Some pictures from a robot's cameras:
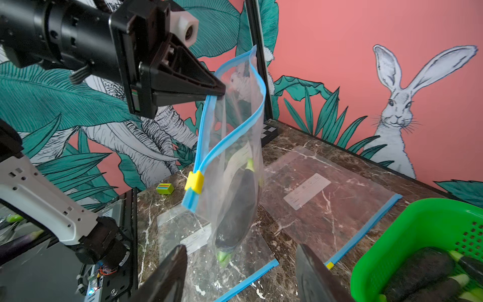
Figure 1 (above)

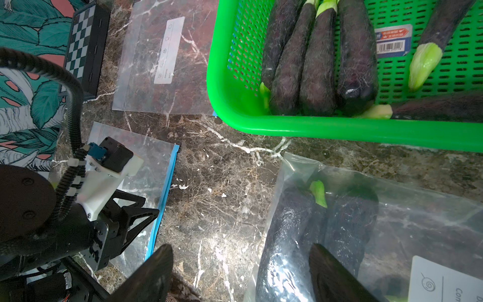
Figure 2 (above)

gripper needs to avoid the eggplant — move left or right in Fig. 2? Left.
